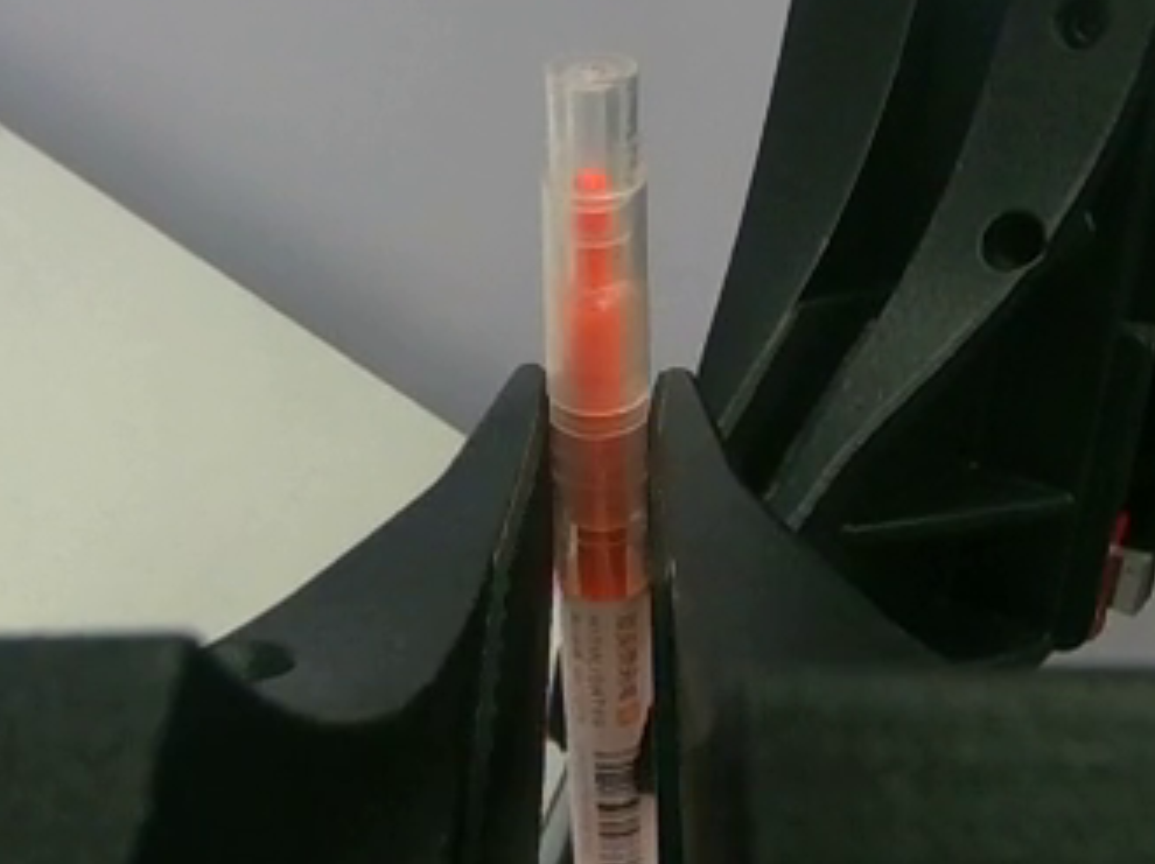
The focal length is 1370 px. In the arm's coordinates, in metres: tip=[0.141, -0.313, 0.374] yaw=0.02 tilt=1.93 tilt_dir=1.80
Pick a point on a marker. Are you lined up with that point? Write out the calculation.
Marker: pixel (596, 407)
Where the gripper would land if it went straight down: below the image
Gap right in the image ≈ -0.006 m
Gap up in the image ≈ -0.013 m (measured in the arm's xy plane; from this camera angle, the point appears above the landing spot)
Image right, in the arm's axes = (cos(yaw), sin(yaw)) = (cos(0.02), sin(0.02)) = (1.000, 0.020)
Image up, in the arm's axes = (-sin(yaw), cos(yaw)) = (-0.020, 1.000)
Move = gap right · image right + gap up · image up = -0.006 · (1.000, 0.020) + (-0.013) · (-0.020, 1.000) = (-0.006, -0.013) m
New position = tip + move = (0.141, -0.313) + (-0.006, -0.013) = (0.135, -0.326) m
Distance to move = √((-0.006)² + (-0.013)²) = 0.014 m
Lined up (within 0.02 m)? 0.014 < 0.02, so yes
